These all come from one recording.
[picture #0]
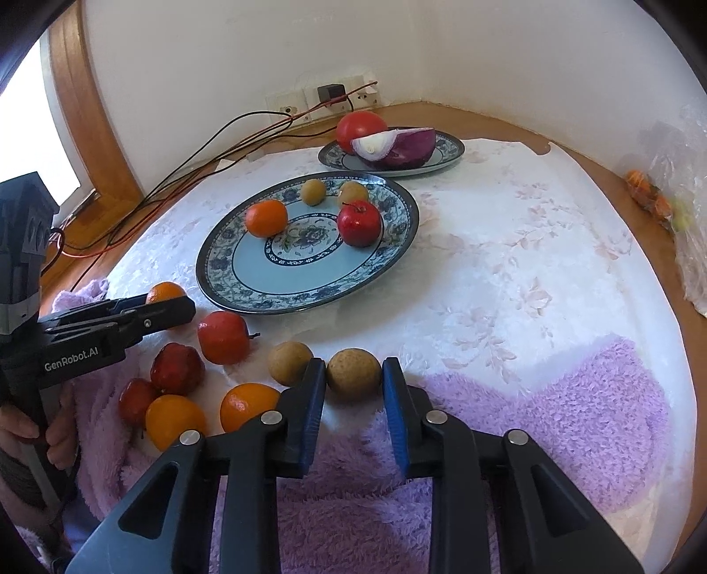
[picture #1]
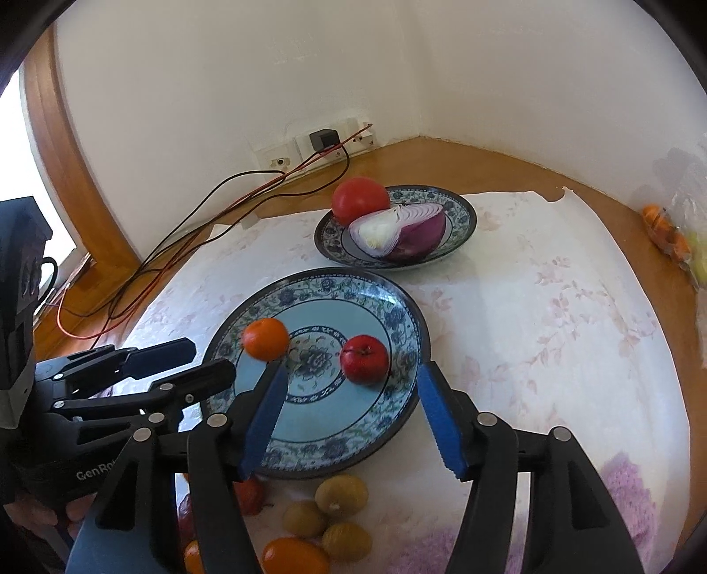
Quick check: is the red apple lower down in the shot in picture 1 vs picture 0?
yes
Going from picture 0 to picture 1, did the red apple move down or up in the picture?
down
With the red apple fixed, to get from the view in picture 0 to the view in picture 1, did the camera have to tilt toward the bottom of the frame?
no
